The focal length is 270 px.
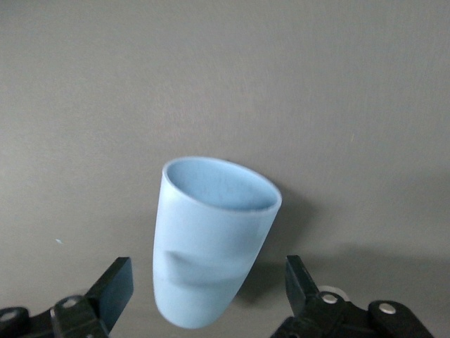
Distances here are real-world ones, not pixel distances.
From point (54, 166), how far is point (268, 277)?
267 mm

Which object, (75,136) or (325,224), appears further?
(75,136)

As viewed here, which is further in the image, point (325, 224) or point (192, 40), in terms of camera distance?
point (192, 40)

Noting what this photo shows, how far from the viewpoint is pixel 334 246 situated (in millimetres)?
193

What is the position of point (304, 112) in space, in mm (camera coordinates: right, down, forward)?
(55, -42, 191)

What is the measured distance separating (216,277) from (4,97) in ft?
1.162

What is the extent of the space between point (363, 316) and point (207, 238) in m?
0.087

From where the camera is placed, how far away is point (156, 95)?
0.242 meters

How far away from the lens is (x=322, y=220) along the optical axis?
0.195 metres

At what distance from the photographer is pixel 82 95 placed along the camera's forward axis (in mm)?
281

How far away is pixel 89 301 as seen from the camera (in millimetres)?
112

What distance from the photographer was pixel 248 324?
0.229m

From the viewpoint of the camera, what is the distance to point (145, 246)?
0.268 m

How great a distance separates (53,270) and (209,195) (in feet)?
0.846

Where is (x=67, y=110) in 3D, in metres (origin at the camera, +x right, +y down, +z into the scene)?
(-0.173, -0.066, 0.293)

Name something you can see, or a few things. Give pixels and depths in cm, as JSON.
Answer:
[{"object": "cup", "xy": [212, 239], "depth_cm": 16.0}]

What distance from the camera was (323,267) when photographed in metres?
0.198

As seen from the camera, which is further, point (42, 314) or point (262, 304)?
point (262, 304)
